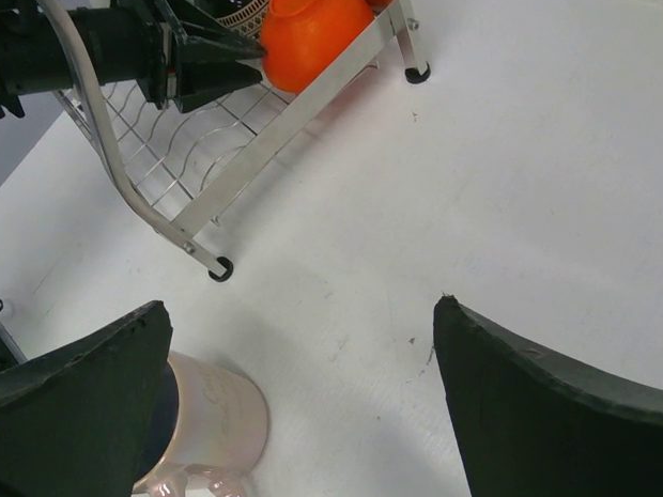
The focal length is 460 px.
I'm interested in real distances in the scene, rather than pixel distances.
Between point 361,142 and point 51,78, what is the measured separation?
0.255m

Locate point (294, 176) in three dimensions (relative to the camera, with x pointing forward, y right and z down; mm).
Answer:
(437, -36, -68)

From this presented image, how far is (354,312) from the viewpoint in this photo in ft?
1.184

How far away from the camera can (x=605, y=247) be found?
32.1cm

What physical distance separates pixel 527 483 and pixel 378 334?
25.9cm

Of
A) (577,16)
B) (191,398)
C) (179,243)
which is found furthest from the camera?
(577,16)

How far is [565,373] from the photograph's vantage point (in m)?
0.088

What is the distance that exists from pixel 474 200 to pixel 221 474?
0.270m

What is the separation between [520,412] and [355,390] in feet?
0.836

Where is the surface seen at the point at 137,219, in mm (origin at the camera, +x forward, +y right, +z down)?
(487, -211, -31)

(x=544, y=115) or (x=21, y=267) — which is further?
(x=21, y=267)

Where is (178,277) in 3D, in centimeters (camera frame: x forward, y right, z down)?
(43.5, -14.8, 2.8)

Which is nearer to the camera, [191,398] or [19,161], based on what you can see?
[191,398]

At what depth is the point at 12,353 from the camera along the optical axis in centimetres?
46.5

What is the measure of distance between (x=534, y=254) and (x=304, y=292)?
176mm

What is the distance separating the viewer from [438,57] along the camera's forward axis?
1.442 feet

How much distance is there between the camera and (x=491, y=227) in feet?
1.161

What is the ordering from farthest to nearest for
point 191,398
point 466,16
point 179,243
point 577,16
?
point 466,16
point 577,16
point 179,243
point 191,398

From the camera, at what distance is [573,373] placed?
8.8 cm

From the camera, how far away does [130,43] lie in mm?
340

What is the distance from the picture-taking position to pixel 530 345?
106 millimetres

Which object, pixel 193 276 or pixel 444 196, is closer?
pixel 444 196

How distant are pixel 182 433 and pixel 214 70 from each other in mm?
269
